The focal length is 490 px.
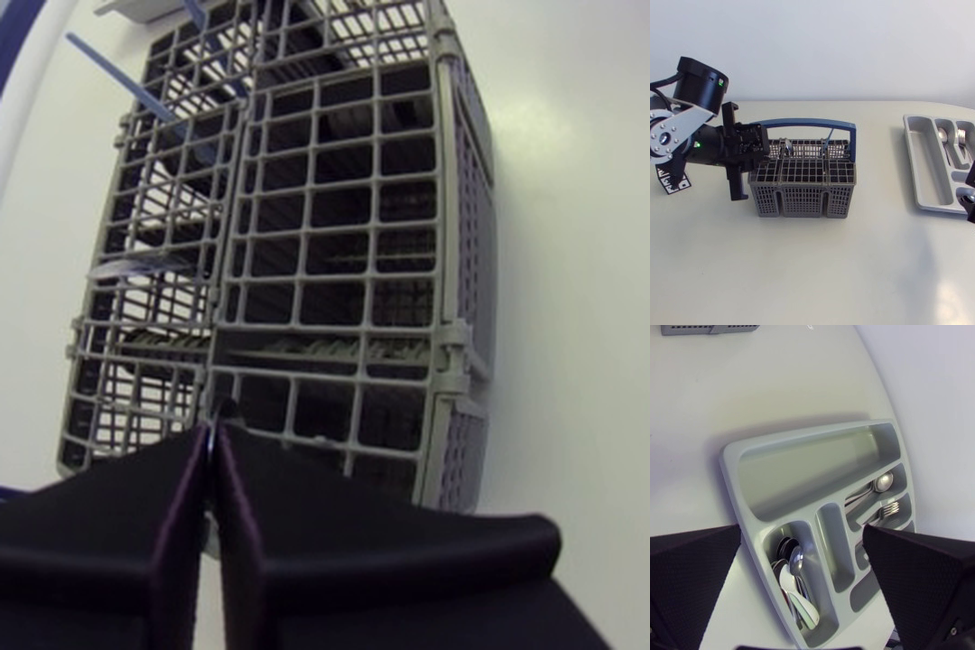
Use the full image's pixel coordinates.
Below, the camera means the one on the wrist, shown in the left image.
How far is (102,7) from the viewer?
0.396 meters

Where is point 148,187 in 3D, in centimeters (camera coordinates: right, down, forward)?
(-7.2, -5.8, 18.9)

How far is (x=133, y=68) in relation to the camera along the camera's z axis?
1.413 ft

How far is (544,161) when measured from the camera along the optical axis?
0.233 metres

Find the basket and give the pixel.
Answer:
(340,200)

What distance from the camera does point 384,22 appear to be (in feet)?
0.971

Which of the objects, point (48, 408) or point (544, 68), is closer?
point (544, 68)

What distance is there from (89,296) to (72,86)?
466 millimetres

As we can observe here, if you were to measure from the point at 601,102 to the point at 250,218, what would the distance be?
212 mm

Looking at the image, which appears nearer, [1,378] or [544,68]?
[544,68]

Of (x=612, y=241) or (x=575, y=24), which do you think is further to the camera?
(x=575, y=24)

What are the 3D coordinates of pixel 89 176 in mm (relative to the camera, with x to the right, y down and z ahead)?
(-221, -145, 417)

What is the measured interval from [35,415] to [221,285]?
327 mm

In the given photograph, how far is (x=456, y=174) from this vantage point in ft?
0.426

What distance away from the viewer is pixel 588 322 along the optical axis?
0.209 meters

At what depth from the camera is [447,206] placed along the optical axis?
0.128m

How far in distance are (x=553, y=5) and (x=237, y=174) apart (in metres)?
0.251

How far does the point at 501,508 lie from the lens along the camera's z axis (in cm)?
20.8
